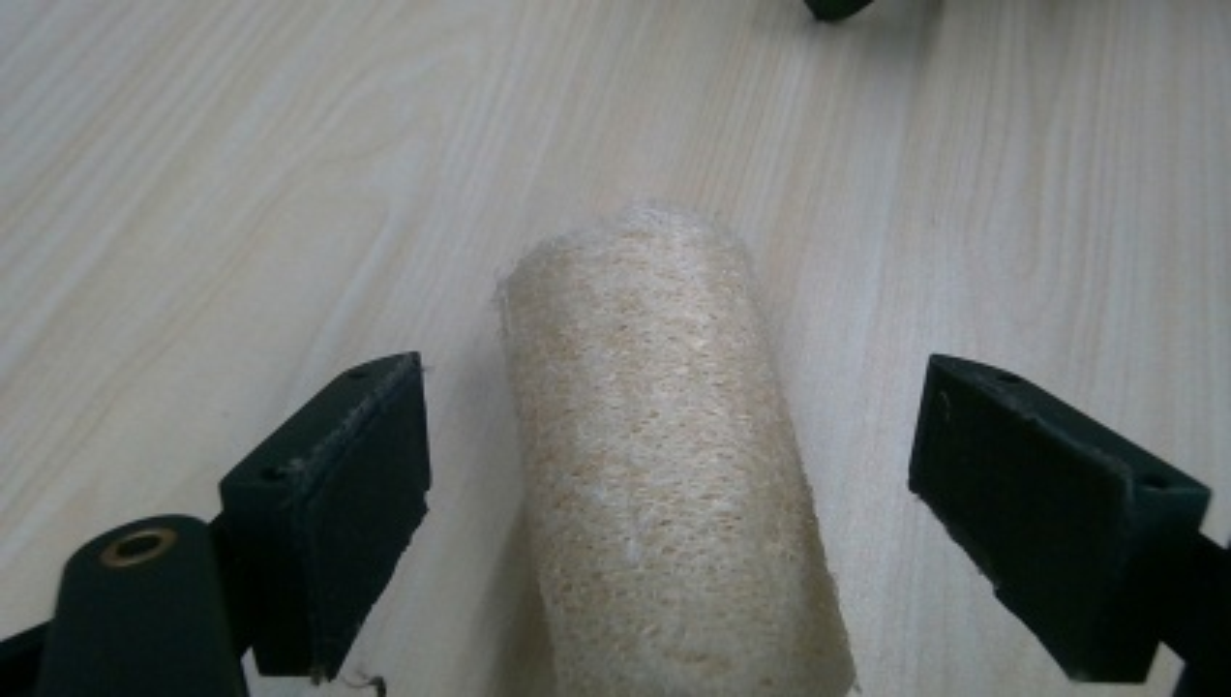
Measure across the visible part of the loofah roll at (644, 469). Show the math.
Actual size ≈ 4.4 cm
Edge pixels: (526, 492), (794, 441)
Apparent size = √((794 - 526)² + (492 - 441)²) = 273 px
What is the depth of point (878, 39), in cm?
19.0
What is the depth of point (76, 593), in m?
0.054
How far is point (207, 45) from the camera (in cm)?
17.8
